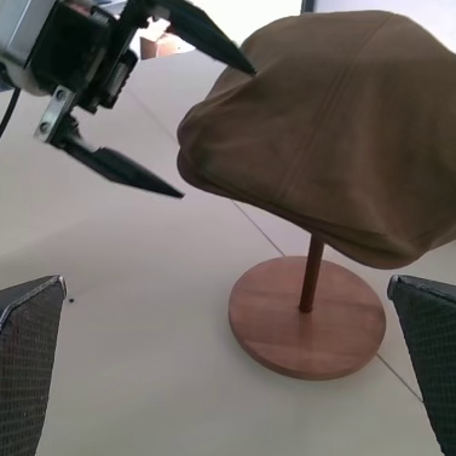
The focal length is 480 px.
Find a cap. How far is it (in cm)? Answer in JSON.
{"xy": [361, 130], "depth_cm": 26.2}
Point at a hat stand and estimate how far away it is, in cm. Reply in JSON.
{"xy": [309, 312], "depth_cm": 41.4}
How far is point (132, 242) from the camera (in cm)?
51.0
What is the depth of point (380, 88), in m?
0.261
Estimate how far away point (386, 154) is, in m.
0.264
